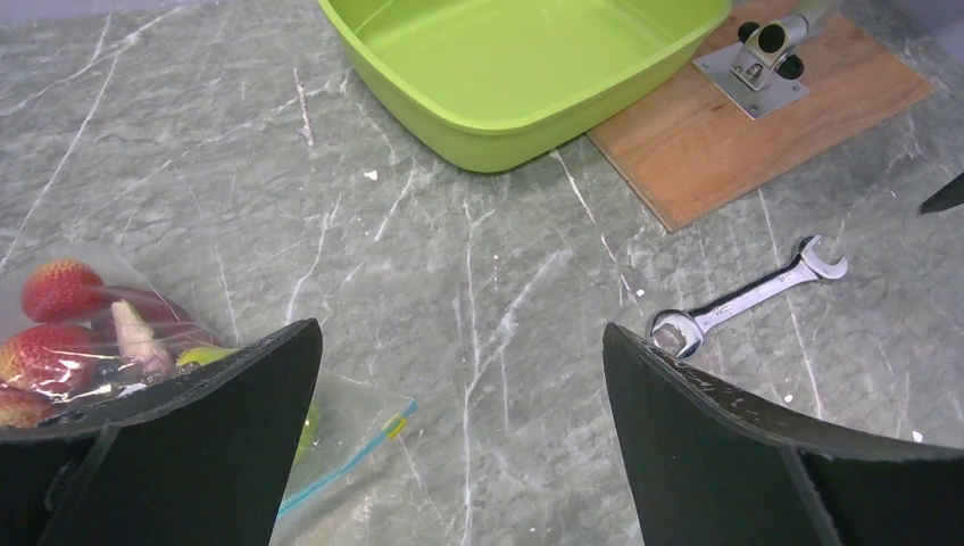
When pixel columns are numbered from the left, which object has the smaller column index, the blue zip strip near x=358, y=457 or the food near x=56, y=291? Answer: the food
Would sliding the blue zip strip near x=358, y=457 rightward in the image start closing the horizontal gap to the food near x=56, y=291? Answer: no
